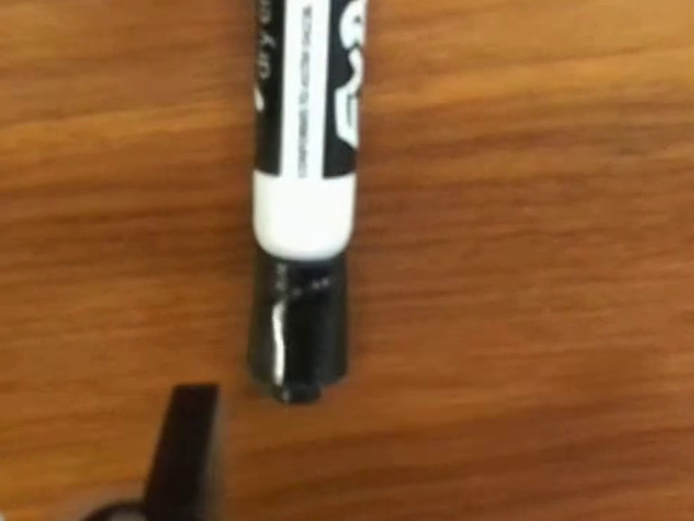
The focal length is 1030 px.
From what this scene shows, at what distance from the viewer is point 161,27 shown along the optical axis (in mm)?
185

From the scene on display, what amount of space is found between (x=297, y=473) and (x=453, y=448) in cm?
3.3

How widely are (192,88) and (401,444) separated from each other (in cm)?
8.4

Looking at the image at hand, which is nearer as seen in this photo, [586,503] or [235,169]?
[235,169]

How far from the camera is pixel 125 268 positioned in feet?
0.651

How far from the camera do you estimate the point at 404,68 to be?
19.0 centimetres

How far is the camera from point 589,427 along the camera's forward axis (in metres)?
0.214

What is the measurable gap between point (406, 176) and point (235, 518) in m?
0.081

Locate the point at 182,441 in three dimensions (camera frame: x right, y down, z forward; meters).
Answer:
(-0.021, 0.024, 0.133)

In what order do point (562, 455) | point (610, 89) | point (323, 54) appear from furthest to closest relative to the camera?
point (562, 455), point (610, 89), point (323, 54)

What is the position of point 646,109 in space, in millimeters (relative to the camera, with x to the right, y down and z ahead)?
(56, -28, 194)

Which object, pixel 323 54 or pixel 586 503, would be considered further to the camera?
pixel 586 503

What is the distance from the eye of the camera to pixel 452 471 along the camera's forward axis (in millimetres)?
216

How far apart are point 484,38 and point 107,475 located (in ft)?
0.377

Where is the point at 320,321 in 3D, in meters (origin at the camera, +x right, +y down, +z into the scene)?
(-0.005, 0.011, 0.190)

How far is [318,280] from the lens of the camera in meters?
0.187

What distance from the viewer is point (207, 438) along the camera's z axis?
13.6 cm

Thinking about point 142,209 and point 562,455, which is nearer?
point 142,209

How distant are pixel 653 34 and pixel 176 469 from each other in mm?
120

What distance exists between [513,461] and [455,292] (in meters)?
0.040

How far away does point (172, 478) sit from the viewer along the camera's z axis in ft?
0.411

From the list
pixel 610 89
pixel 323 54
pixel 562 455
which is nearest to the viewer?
pixel 323 54

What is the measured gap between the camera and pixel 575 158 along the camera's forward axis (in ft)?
0.645
